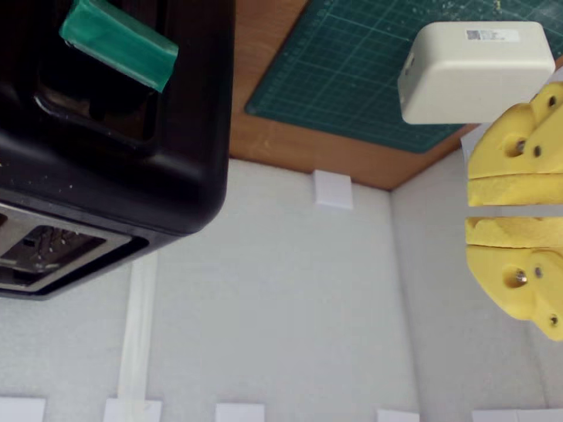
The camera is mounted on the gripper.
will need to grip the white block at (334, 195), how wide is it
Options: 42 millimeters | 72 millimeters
72 millimeters

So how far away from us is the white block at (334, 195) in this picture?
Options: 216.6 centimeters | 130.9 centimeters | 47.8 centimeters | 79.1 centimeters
79.1 centimeters

